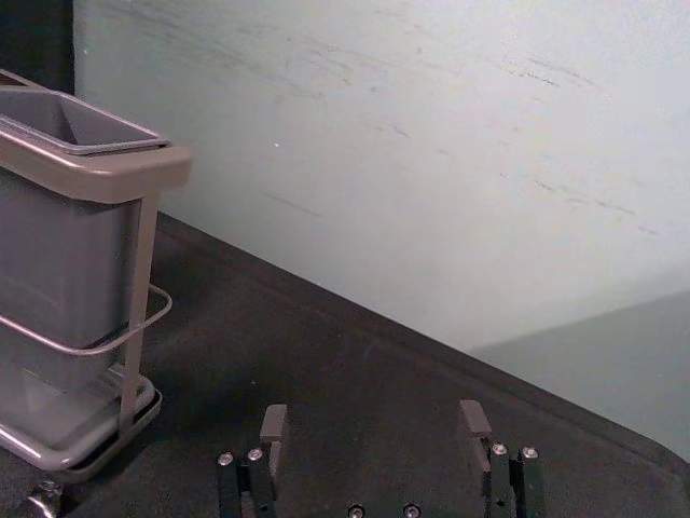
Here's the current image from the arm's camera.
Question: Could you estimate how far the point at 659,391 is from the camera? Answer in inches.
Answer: approx. 26.5 inches

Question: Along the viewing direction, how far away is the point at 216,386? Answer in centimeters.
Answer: approx. 29.3 centimeters

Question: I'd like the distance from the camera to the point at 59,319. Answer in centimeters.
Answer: approx. 17.9 centimeters

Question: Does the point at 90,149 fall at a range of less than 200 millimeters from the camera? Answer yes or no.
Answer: yes

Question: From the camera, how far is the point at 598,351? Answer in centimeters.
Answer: approx. 68.1 centimeters

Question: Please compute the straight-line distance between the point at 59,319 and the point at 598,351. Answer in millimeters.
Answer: approx. 742 millimeters

